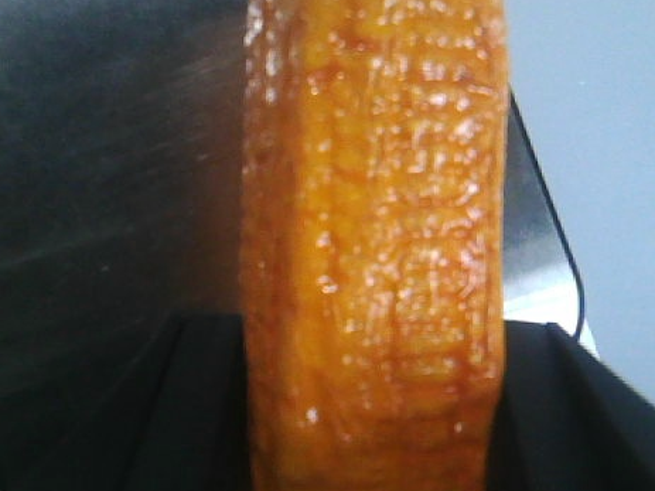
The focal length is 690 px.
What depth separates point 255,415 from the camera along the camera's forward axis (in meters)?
0.096

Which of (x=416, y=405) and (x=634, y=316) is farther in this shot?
(x=634, y=316)

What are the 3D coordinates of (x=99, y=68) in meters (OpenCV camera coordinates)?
(-0.047, -0.037, 0.145)

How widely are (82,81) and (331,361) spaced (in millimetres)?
89

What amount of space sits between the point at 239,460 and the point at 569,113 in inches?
6.73

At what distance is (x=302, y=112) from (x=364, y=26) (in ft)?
0.045

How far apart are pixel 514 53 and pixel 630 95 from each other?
4.6 cm

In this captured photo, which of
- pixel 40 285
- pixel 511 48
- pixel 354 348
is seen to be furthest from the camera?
pixel 511 48

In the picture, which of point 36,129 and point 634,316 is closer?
point 36,129

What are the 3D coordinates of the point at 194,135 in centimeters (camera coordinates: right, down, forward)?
(-2.8, -2.4, 14.9)

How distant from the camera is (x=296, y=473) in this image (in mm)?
91

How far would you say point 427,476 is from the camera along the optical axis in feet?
0.301

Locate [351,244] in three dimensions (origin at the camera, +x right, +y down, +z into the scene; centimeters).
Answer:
(0.3, 0.0, 8.8)

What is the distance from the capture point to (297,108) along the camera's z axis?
0.295 feet

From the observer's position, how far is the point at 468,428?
0.301ft

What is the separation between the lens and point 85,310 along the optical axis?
14.1 centimetres

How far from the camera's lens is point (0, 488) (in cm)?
13.6

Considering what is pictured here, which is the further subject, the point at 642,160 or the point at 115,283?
the point at 642,160

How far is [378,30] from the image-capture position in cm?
8.8

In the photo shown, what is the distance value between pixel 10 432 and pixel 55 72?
7.0 centimetres

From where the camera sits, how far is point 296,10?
9.1cm

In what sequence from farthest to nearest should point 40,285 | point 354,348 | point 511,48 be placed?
point 511,48
point 40,285
point 354,348

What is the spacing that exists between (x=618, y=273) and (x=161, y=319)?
0.151 meters
